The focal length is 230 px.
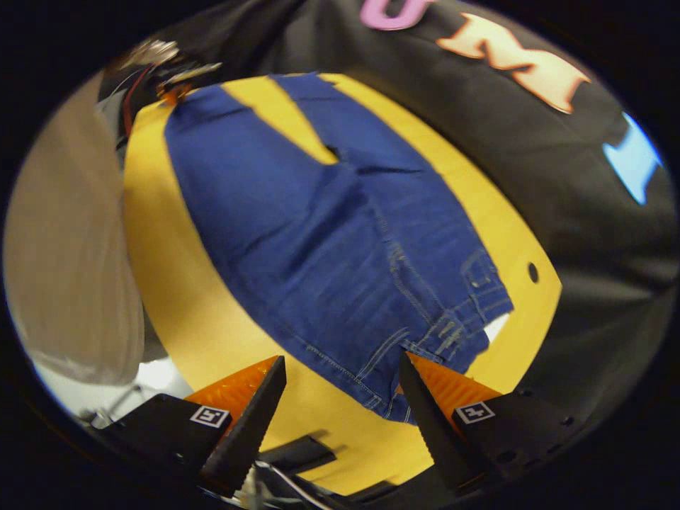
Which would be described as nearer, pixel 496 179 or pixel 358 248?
pixel 358 248

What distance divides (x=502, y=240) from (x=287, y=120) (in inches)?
19.40

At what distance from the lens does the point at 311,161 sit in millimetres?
315

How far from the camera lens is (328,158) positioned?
332 millimetres

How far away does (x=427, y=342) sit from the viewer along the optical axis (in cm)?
23.9

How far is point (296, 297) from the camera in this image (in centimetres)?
23.0

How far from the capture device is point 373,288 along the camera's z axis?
0.25 meters

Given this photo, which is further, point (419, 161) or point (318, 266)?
point (419, 161)

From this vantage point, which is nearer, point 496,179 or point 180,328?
point 180,328

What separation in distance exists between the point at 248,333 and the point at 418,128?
0.58 m

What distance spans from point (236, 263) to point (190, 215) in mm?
101

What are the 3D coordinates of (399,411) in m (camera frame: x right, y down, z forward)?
(0.070, 0.208, 0.200)

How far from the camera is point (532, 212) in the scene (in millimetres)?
402

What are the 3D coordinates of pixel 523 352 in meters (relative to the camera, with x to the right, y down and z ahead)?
(0.347, 0.207, 0.285)

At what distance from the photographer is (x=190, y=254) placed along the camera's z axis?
220 mm

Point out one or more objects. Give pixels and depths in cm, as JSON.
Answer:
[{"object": "waist", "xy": [449, 333], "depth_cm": 25.0}, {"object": "table", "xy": [186, 312], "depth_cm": 19.5}, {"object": "jeans", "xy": [342, 240], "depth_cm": 26.6}]

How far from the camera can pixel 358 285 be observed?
25.1cm

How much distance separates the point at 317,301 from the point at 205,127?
0.40m
